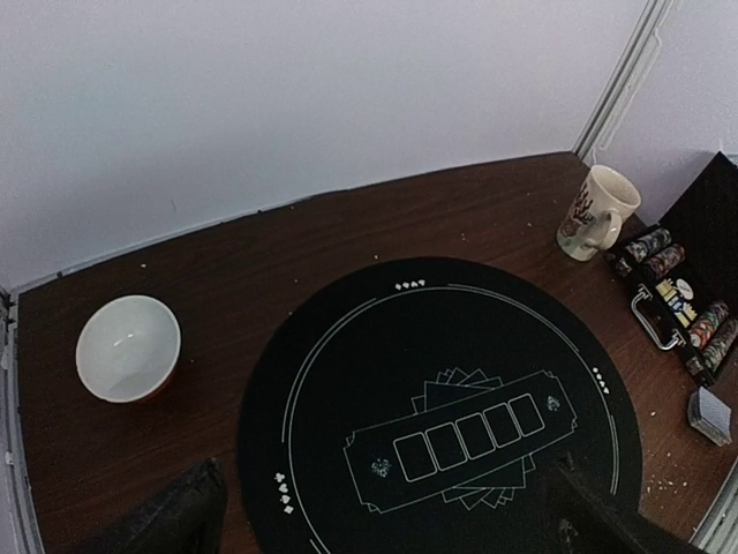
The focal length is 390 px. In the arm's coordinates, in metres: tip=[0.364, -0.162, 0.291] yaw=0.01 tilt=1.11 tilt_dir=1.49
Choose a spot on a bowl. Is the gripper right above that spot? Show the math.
Bowl: pixel (129, 343)
Where the gripper would land: (333, 529)
Gap right in the picture: about -0.233 m
Gap up in the picture: about 0.155 m
Picture right, in the arm's axes = (cos(yaw), sin(yaw)) = (cos(0.01), sin(0.01)) = (1.000, 0.010)
Picture up, in the arm's axes = (-sin(yaw), cos(yaw)) = (-0.010, 1.000)
Move = gap right * picture right + gap up * picture up = -0.233 * (1.000, 0.010) + 0.155 * (-0.010, 1.000) = (-0.235, 0.153) m
Target = tip + move = (0.364, -0.162) + (-0.235, 0.153) = (0.129, -0.009) m
Length of the move = sqrt((-0.235)^2 + 0.153^2) = 0.280 m
Lined up (within 0.02 m)? 0.280 >= 0.02, so no
